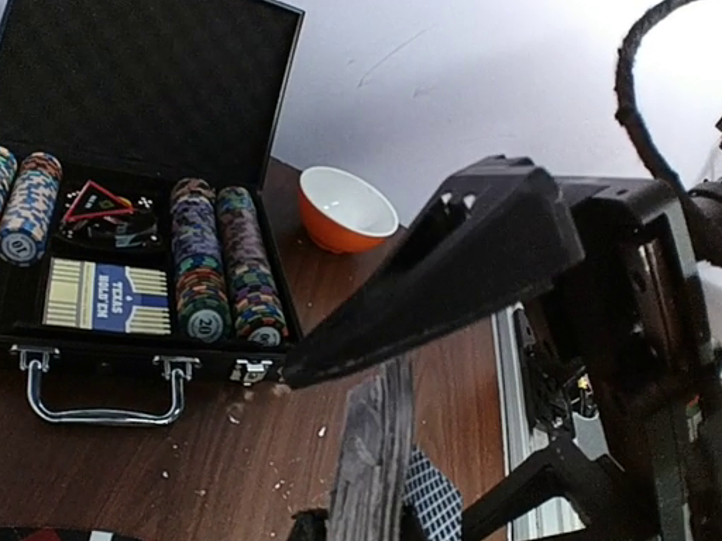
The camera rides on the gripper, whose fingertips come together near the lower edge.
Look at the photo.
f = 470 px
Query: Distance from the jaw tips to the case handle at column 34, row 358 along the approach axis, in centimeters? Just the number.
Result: 13.6
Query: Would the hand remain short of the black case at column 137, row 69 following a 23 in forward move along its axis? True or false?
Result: False
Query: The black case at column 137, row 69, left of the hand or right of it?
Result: left
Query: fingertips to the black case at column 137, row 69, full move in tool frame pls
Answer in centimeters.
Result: left: 21.1, up: 11.6, forward: 37.1
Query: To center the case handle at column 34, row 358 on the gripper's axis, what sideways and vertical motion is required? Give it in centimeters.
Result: left: 19.7, down: 5.2
